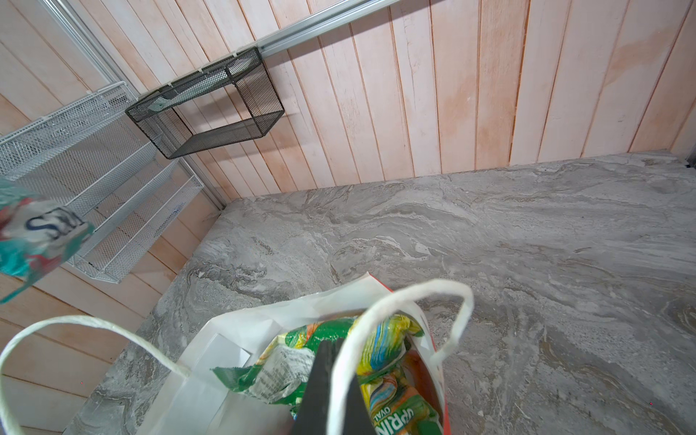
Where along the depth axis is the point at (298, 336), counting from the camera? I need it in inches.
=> approximately 8.0 in
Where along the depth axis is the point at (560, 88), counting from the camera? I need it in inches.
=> approximately 17.1 in
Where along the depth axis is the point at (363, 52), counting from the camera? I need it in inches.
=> approximately 19.1 in
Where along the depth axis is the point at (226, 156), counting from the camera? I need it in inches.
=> approximately 30.9 in
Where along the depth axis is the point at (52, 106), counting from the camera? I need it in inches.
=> approximately 22.3 in
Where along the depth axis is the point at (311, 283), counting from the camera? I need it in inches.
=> approximately 20.6 in
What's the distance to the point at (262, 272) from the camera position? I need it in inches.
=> approximately 23.6 in
